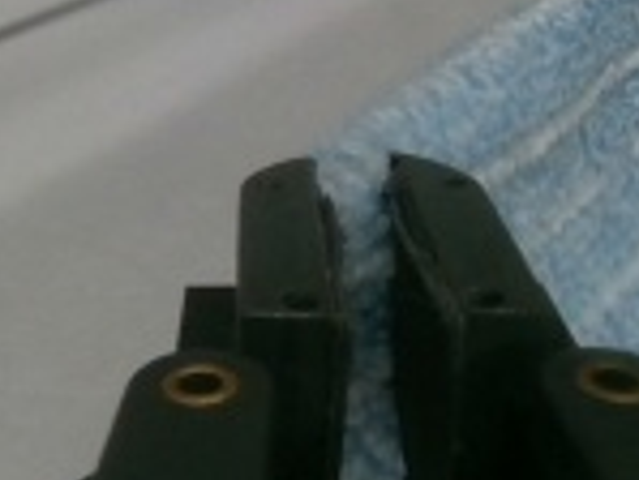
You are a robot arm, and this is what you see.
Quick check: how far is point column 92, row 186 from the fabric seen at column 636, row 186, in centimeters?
approx 10.5 cm
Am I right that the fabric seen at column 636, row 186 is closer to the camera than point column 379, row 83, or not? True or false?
true
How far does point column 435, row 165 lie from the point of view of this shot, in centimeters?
That's 10.6 cm.
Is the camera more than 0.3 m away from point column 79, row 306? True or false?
false
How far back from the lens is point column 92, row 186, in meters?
Depth: 0.190 m.
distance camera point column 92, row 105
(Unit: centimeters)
Its depth is about 20.1 cm.
